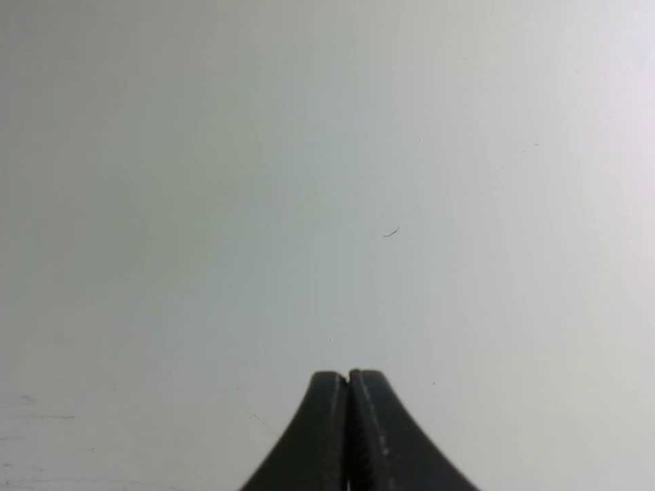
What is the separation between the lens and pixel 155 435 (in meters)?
0.841

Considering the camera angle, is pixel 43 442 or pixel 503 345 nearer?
pixel 503 345

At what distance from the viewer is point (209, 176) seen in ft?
2.638

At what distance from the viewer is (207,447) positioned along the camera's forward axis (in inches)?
32.68

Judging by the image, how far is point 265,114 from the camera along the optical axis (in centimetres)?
79.1

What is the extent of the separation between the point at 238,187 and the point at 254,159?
0.135ft

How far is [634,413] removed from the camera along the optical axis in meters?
0.723

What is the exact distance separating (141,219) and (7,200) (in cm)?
19.1

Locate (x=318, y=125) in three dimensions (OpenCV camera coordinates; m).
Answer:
(-0.012, -0.151, 0.781)

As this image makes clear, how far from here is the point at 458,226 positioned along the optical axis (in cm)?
75.6

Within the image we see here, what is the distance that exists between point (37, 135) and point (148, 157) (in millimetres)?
159

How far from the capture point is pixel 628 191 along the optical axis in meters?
0.728

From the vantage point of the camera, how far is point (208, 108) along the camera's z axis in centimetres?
80.2

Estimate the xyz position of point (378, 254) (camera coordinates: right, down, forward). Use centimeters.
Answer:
(6.4, 1.1, 77.2)

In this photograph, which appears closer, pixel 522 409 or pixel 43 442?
pixel 522 409

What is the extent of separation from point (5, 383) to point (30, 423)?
65 millimetres

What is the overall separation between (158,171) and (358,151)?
26.4cm

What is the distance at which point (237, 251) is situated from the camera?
0.802 meters

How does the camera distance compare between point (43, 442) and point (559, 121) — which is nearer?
point (559, 121)

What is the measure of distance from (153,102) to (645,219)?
62.3 centimetres

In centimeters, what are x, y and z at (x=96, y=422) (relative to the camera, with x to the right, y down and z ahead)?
(-31.8, 24.4, 85.2)
